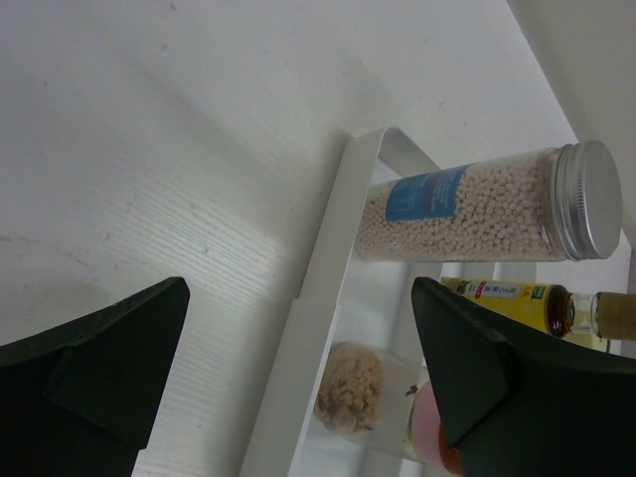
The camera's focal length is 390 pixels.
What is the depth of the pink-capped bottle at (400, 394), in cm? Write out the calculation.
Actual span ≈ 5.2 cm
Opposite edges: (382, 451), (411, 362)
Span in the image = sqrt((411 - 382)^2 + (451 - 362)^2) = 94 px
Depth = focal length * actual span / span in the image = 390 * 5.2 / 94 = 21.6 cm
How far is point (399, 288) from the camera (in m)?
0.317
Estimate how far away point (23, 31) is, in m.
0.168
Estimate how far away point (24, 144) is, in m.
0.167
